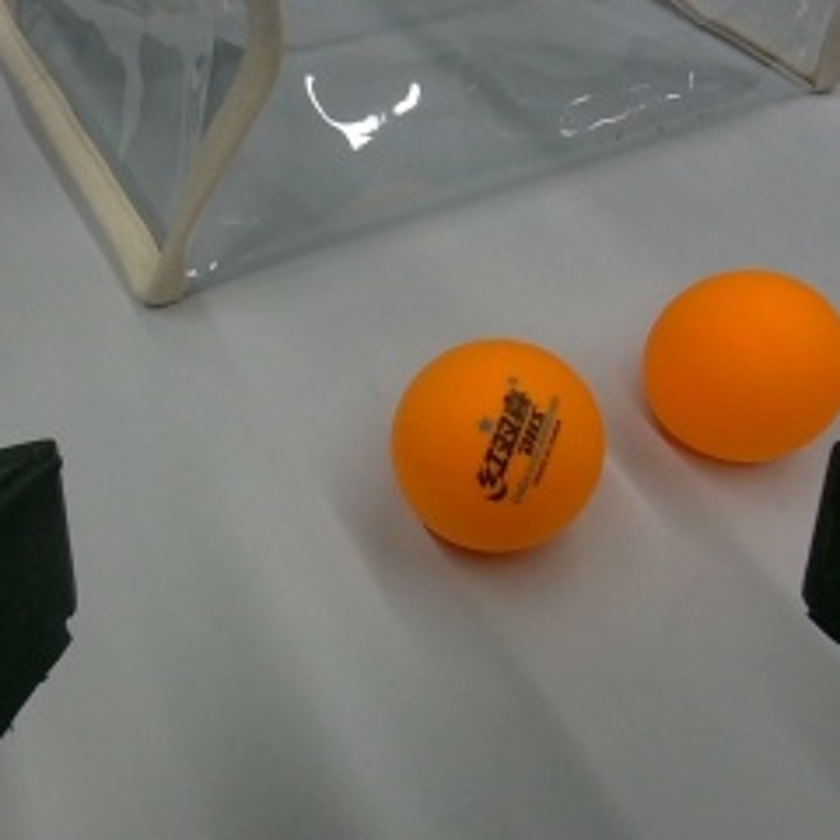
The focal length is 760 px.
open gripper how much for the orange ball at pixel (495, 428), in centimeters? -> 3.7 centimeters
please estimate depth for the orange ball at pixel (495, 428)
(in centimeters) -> 12.6 centimeters
